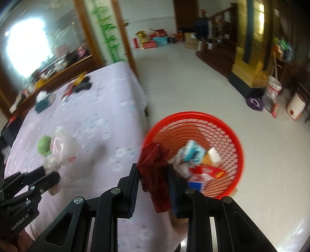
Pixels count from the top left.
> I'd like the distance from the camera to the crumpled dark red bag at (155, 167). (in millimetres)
103 mm
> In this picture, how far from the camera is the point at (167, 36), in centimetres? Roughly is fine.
333 cm
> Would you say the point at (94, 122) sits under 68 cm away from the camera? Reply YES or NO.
YES
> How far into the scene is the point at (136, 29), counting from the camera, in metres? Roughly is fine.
3.20 m
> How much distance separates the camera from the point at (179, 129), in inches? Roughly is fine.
12 in
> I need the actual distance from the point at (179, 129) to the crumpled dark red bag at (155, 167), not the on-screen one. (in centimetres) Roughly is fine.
21 cm
